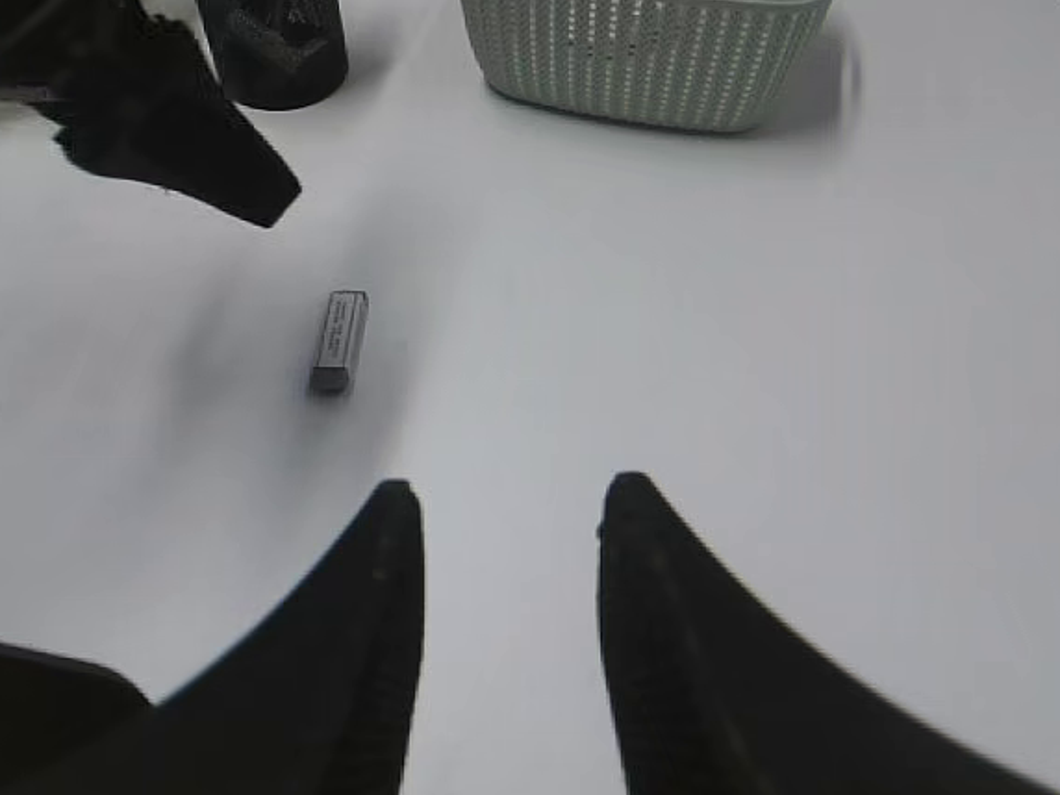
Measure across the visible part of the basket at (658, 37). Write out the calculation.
True size ≈ 17.5 cm
Edge pixels: (471, 40), (808, 40)
Size in the image = 808 - 471 = 337 px
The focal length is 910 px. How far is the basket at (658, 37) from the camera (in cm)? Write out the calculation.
Distance = focal length × true size / size in the image = 910 × 17.5 / 337 = 47.3 cm
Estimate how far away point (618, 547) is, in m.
0.103
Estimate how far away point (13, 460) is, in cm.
37.4
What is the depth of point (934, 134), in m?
0.504
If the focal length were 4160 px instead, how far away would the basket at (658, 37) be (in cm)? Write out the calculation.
Distance = focal length × true size / size in the image = 4160 × 17.5 / 337 = 216.0 cm
